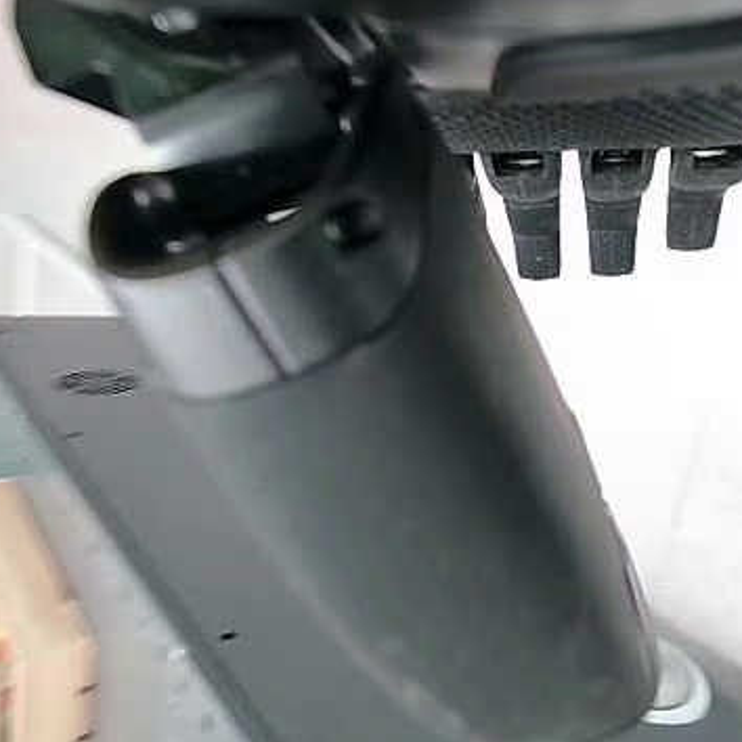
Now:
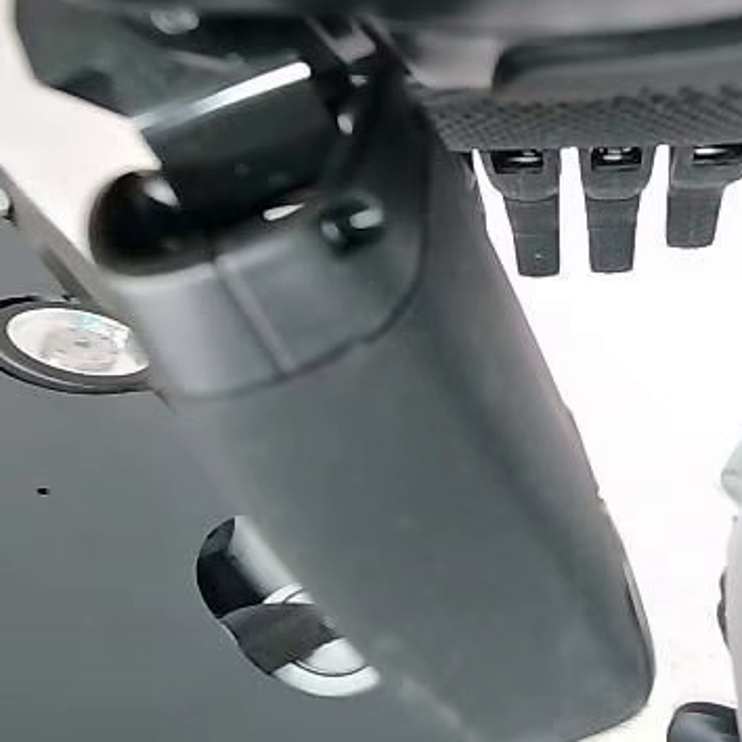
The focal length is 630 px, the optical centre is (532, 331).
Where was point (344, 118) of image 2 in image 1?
on the gripper
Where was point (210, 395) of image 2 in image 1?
on the gripper
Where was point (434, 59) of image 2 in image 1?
on the gripper
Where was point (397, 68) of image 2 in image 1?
on the gripper
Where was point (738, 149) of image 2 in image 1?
on the gripper
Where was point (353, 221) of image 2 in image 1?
on the gripper
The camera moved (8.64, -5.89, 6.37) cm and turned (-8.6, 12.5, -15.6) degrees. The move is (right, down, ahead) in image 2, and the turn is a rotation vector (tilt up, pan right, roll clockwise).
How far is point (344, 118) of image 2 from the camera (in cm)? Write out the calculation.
Match in image 1: it moves with the camera, so can't triangulate
Depth ≈ 5.8 cm
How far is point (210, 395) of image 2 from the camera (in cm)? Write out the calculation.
Match in image 1: it moves with the camera, so can't triangulate
Depth ≈ 4.9 cm
